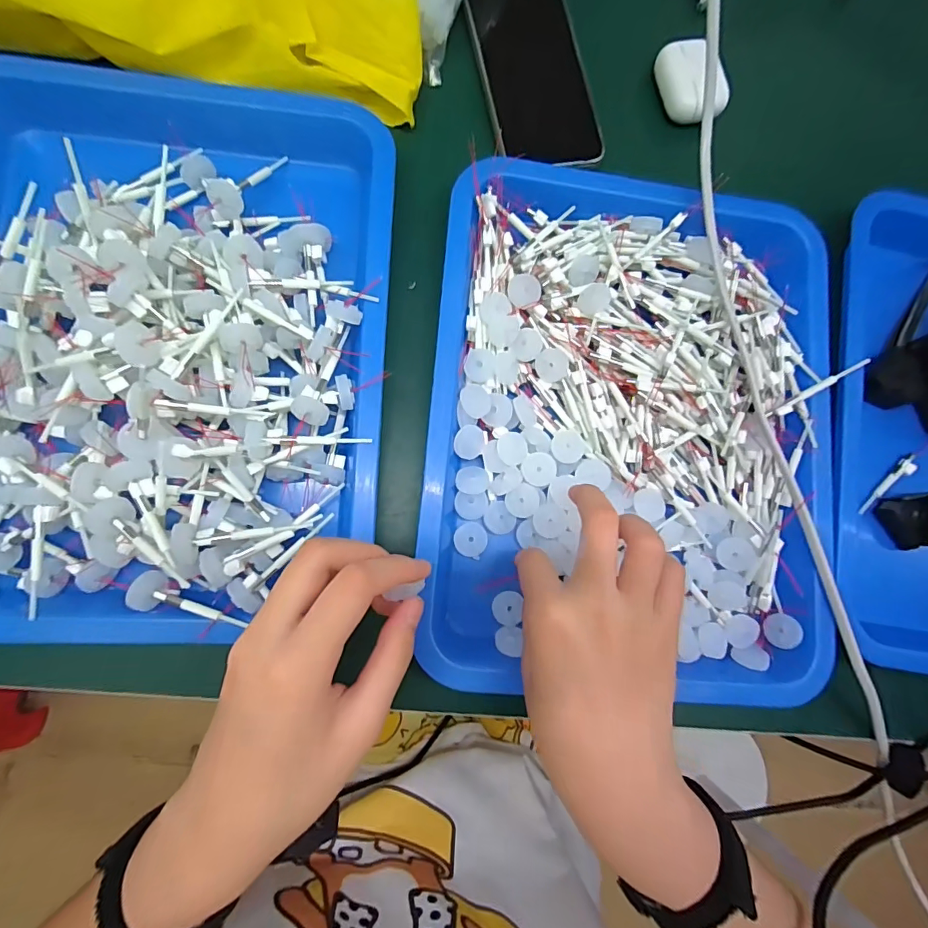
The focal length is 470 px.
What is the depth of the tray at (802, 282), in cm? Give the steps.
Edges: (513, 158), (513, 697)
True size ≈ 34.9 cm
Size in pixels = 697 − 158 = 539 px
Distance = focal length × true size ÷ size in pixels = 470 × 34.9 ÷ 539 = 30.4 cm
